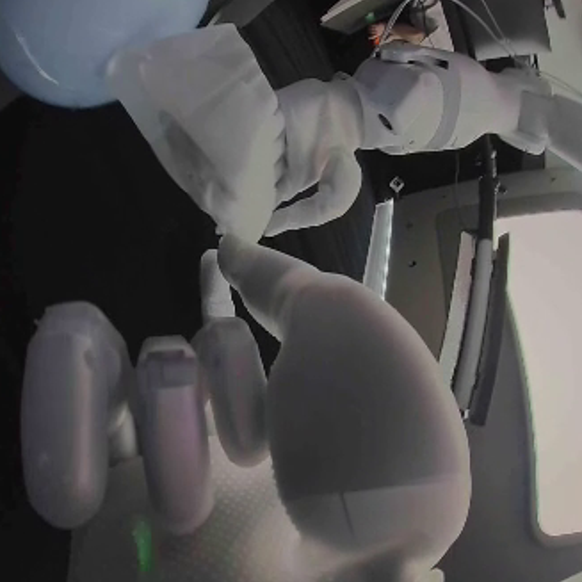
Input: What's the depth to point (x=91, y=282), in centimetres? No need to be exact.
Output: 46 centimetres
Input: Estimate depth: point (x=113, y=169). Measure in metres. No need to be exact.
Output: 0.51 metres
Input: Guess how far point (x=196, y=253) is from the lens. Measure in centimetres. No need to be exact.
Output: 73 centimetres
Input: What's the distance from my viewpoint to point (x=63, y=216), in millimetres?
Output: 399 millimetres
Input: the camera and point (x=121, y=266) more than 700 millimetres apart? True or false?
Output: false
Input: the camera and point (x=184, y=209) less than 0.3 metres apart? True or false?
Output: false
